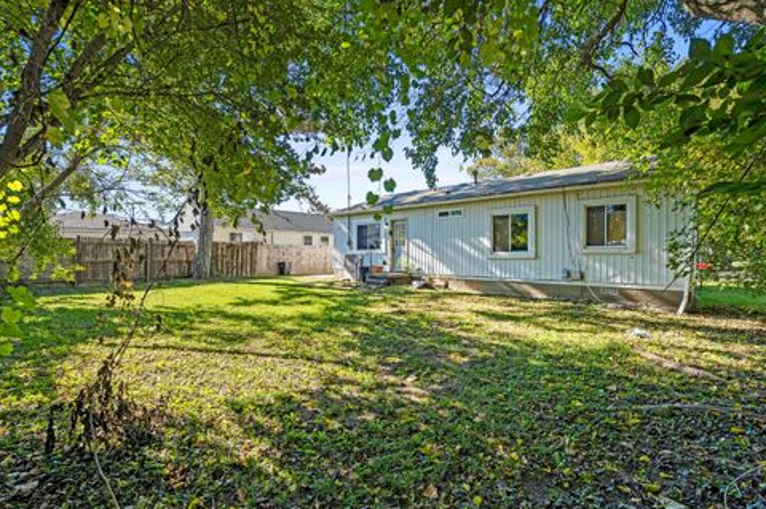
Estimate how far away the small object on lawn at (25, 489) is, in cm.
231.8
